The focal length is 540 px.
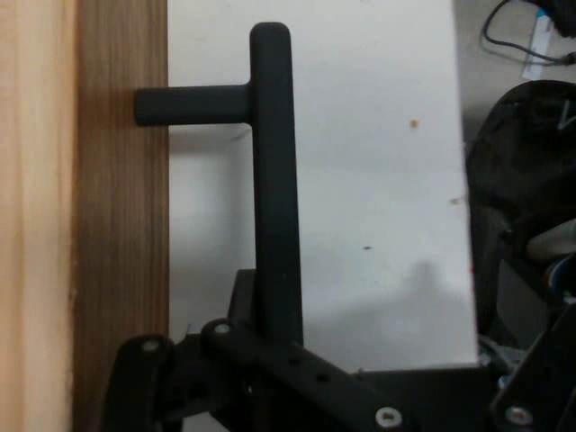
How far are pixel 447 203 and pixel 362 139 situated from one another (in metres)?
0.048

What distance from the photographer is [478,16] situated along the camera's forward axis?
32.55 inches

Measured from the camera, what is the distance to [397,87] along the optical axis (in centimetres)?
25.7

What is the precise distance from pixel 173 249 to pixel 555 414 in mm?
184

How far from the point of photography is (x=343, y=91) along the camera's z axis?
0.258 m

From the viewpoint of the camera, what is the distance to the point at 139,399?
0.352ft

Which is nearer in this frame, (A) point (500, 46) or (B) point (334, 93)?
(B) point (334, 93)

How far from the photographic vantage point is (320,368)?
0.362ft

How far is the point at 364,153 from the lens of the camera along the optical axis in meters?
0.252

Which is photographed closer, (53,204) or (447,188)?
(53,204)

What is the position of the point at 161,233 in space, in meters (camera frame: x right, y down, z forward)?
(-0.054, 0.008, 0.232)

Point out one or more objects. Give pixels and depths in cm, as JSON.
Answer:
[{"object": "black drawer handle", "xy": [273, 181], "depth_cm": 16.2}]

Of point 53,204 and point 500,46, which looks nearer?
point 53,204

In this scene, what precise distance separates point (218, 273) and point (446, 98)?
133mm

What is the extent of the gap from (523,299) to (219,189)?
0.459ft

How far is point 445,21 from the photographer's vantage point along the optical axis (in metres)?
0.262

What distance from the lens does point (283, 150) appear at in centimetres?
16.4

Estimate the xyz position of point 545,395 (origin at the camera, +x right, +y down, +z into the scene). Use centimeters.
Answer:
(4.6, 3.2, 9.8)
